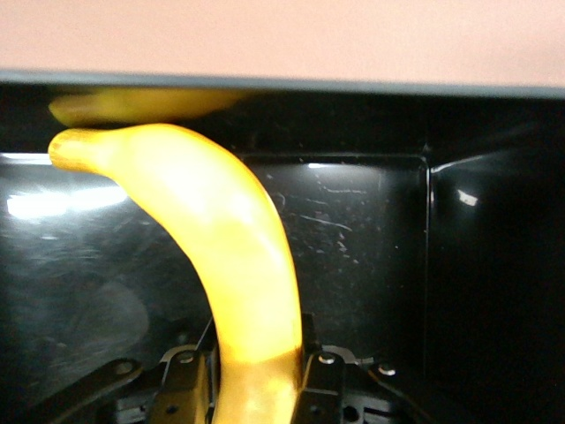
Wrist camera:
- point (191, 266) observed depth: 19.9 centimetres
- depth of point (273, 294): 12.0 centimetres
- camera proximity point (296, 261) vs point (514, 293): Point (514, 293)
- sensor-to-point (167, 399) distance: 9.0 centimetres
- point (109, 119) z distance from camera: 12.4 centimetres
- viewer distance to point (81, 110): 11.3 centimetres
